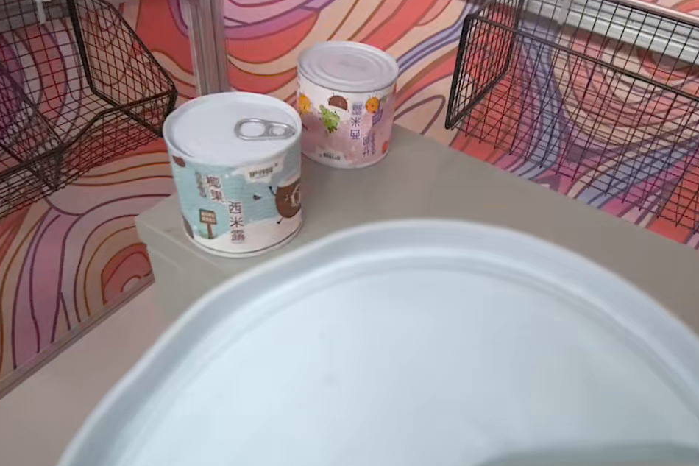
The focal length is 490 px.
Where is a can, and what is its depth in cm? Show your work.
Position in the image: (232, 133)
Edges: (176, 187), (300, 158)
Span in pixels = √((300 − 176)² + (187 − 158)²) = 127 px
Physical span ≈ 6.9 cm
Depth = focal length × physical span ÷ span in pixels = 490 × 6.9 ÷ 127 = 26.6 cm
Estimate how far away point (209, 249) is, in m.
0.294
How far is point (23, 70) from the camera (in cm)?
52.3
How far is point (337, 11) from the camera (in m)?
0.625
